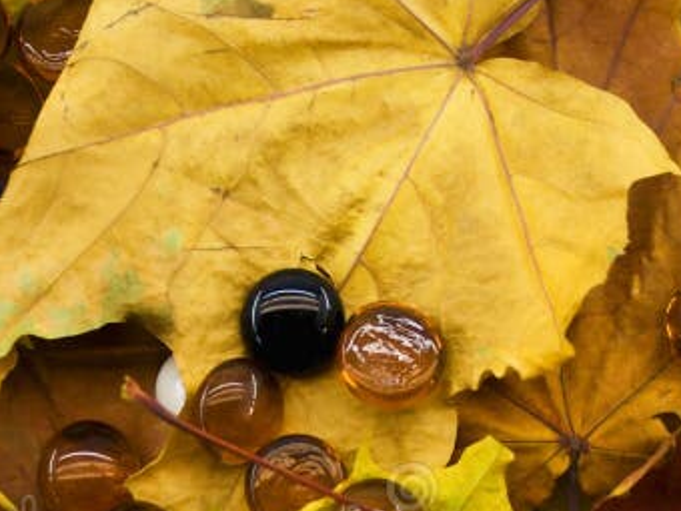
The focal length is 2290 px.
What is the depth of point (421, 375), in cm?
36.2
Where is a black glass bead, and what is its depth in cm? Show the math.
Position in the image: (293, 321)
Edge pixels: (283, 269), (303, 375)
Size in pixels = √((303 - 283)² + (375 - 269)²) = 108 px
Real size ≈ 1.7 cm
Depth = focal length × real size / size in pixels = 2290 × 1.7 / 108 = 36.0 cm
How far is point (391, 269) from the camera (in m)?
0.368
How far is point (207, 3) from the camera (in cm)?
35.4
